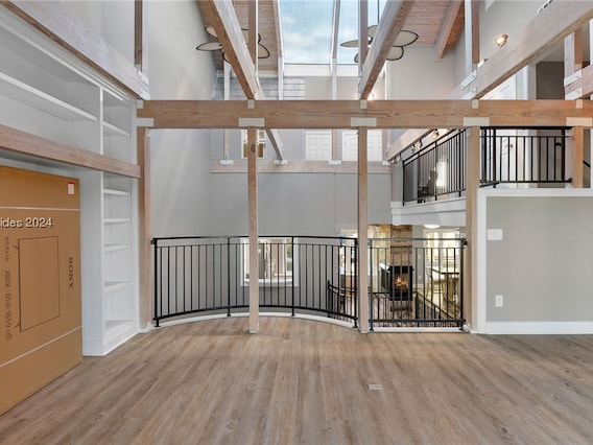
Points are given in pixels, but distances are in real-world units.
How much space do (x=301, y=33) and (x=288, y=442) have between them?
8.59m

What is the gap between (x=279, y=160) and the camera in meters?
7.94

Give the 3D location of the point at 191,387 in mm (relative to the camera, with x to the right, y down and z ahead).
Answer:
(-856, 1347, 2770)

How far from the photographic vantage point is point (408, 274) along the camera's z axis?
6.25 m

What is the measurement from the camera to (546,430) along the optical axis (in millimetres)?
2111

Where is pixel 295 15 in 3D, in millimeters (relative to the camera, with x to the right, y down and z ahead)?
(-4, -4938, 7959)

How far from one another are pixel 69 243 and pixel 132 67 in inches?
80.1

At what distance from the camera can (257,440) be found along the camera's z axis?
2081mm

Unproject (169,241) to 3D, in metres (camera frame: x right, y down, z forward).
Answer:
(-2.29, 0.35, 6.14)

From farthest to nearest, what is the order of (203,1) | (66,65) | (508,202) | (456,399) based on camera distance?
(508,202)
(66,65)
(456,399)
(203,1)

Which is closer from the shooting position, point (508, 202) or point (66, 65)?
point (66, 65)

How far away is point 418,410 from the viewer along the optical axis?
2.36 m

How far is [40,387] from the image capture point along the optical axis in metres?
2.79

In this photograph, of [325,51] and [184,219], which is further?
[325,51]

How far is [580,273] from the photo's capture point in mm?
3862

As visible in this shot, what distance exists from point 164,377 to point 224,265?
5264 millimetres

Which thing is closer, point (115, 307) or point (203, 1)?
point (203, 1)

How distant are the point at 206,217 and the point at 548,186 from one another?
6.81 m

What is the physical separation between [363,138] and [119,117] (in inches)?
121

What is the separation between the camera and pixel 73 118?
134 inches

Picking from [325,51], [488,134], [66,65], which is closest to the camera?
[66,65]

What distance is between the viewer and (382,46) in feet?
8.49

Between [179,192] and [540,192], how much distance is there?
565 centimetres
